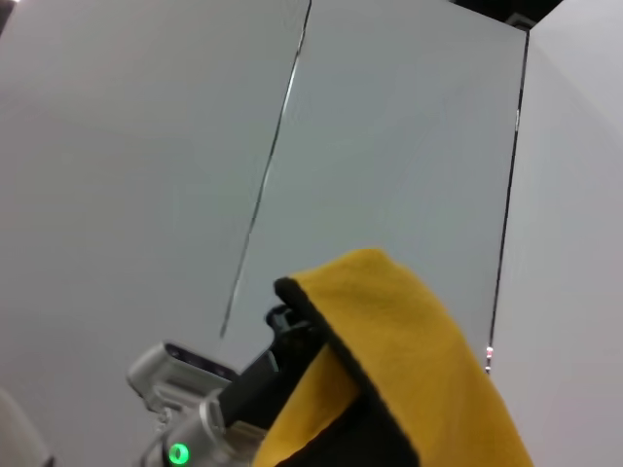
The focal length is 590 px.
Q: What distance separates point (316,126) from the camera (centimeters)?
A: 94 cm or so.
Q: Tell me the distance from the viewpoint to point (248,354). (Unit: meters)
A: The camera is 0.83 m from point (248,354).
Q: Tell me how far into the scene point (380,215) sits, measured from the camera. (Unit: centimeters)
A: I'd estimate 93 cm.
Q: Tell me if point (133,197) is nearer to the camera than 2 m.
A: Yes
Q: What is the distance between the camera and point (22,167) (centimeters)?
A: 78 cm.
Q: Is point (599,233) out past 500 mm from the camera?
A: Yes
